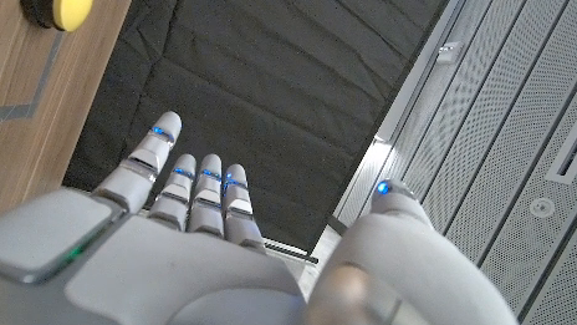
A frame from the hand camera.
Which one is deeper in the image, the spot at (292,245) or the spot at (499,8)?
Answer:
The spot at (499,8) is further away.
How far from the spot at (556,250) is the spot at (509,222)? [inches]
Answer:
Roughly 7.0 in.
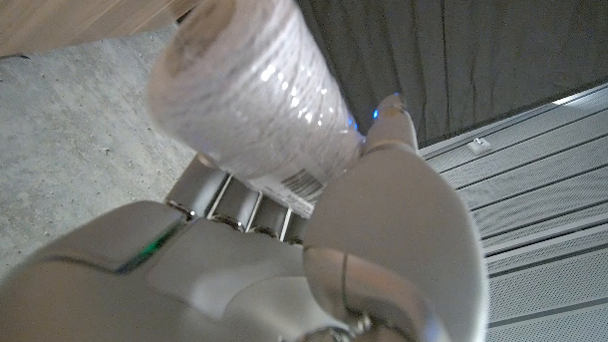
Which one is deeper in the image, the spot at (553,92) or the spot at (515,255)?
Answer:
The spot at (515,255) is further away.
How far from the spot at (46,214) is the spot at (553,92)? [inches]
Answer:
Roughly 58.5 in.
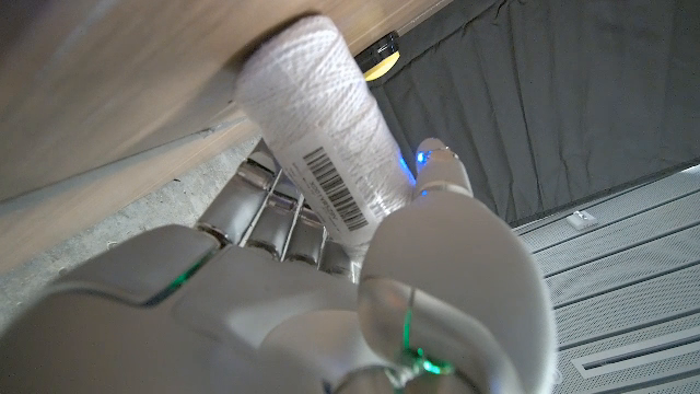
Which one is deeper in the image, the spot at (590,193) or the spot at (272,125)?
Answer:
The spot at (590,193) is further away.
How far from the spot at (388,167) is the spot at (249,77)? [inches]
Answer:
Roughly 2.4 in.
